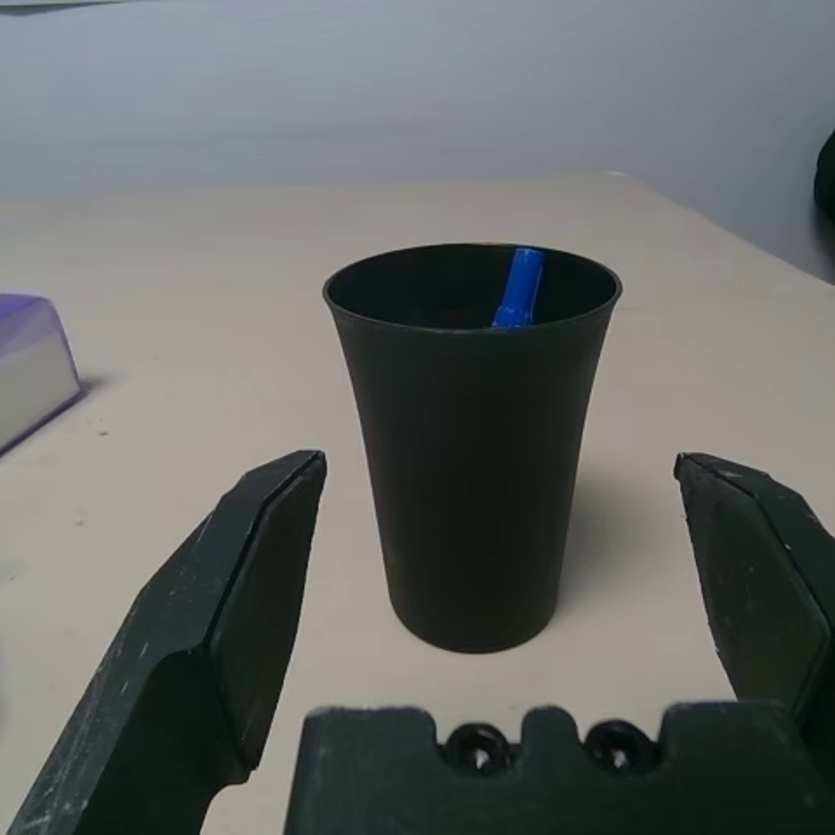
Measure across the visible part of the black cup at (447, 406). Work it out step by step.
Physical span ≈ 12.8 cm
Endpoints: (403, 625), (481, 243)
Span in pixels = √((481 - 403)² + (625 - 243)²) = 390 px
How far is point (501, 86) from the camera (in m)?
1.17
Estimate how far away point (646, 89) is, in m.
1.18
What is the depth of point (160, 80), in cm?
117.2
